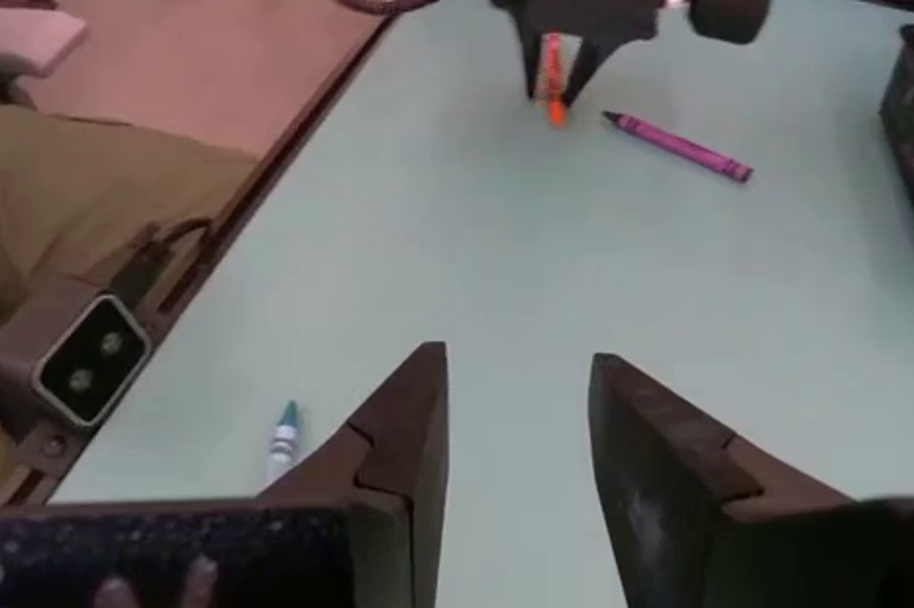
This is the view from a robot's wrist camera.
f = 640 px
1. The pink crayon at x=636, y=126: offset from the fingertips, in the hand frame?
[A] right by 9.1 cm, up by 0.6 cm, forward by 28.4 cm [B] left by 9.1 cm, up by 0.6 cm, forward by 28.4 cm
[A] right by 9.1 cm, up by 0.6 cm, forward by 28.4 cm
